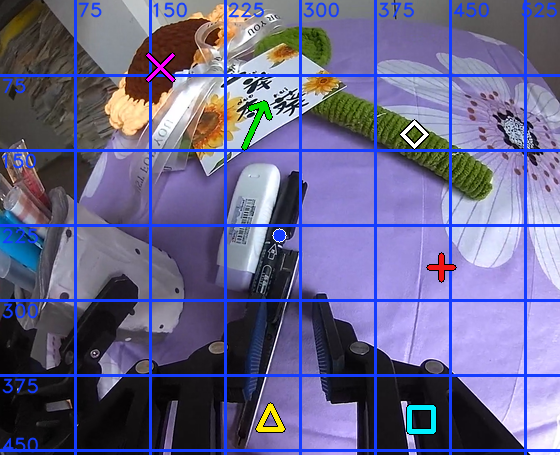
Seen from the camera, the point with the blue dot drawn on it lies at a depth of 13.6 cm.
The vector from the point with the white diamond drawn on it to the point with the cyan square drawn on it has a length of 13.8 cm.
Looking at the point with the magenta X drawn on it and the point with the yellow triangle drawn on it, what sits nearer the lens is the point with the yellow triangle drawn on it.
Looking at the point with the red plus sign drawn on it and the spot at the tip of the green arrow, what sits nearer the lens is the point with the red plus sign drawn on it.
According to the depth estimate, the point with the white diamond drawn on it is 12.1 cm from the camera.
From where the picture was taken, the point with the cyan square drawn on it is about 4.6 cm away.
